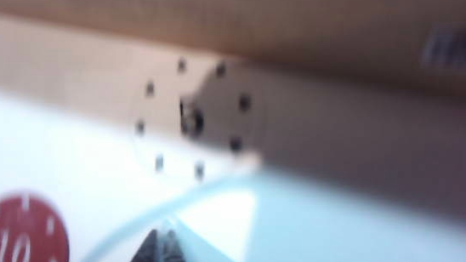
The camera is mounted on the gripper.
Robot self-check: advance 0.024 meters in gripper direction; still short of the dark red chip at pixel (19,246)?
no
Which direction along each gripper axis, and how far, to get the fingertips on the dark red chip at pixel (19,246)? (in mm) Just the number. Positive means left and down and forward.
[46, 24, 12]
